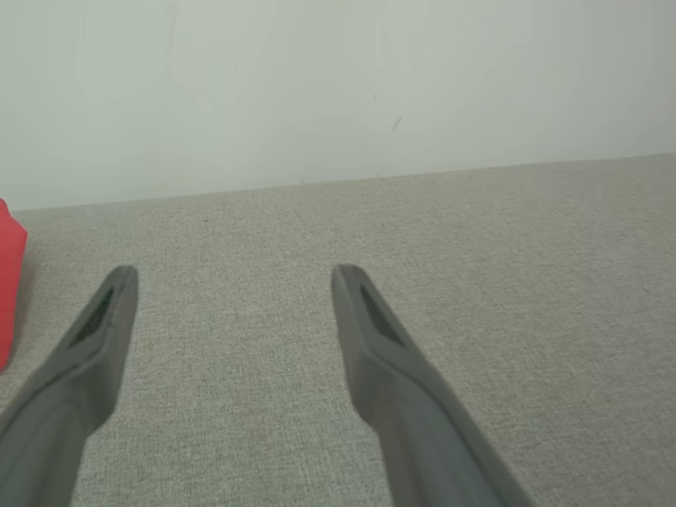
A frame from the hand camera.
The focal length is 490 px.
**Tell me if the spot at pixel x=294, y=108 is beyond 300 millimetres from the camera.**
yep

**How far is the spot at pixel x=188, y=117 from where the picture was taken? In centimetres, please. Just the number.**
52.6

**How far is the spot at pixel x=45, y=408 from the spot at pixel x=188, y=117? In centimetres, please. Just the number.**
50.8

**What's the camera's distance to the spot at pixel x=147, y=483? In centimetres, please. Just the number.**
19.3

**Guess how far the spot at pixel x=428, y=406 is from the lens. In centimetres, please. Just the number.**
7.7

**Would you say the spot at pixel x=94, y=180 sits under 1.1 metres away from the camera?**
yep

